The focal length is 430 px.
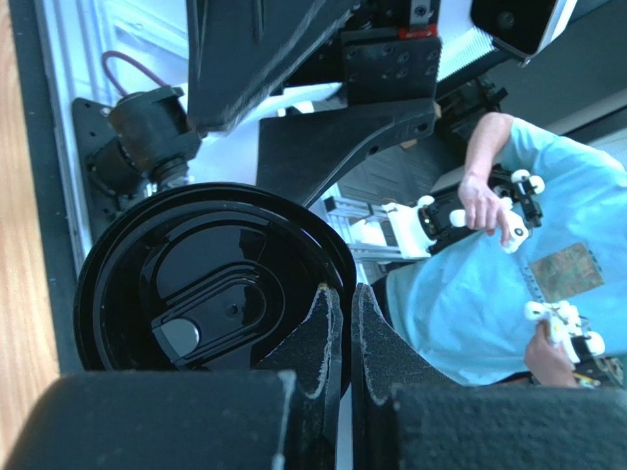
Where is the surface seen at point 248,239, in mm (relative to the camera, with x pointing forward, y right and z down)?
(151, -22, 2)

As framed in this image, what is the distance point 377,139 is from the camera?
23.0 cm

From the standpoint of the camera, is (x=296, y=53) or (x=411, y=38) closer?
(x=296, y=53)

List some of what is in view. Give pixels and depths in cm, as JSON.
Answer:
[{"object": "round black lid", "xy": [209, 279], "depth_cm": 15.3}]

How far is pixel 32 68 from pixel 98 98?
0.237 feet

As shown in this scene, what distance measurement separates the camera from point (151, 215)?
14.4cm

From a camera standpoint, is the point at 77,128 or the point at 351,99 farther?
the point at 77,128

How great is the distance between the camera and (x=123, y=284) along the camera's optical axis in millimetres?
148

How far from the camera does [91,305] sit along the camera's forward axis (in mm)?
143

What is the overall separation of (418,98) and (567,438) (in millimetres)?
231

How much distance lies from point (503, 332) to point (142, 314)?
85.5 centimetres

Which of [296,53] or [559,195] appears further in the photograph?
[559,195]

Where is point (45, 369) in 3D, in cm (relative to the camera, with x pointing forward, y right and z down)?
(40.8, -24.5, 12.4)

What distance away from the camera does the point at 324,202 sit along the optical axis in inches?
36.15

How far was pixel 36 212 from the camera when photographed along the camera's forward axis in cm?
46.2

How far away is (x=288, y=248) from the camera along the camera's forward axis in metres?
0.150

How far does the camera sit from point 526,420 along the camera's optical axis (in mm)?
30

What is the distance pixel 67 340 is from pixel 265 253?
1.219 ft
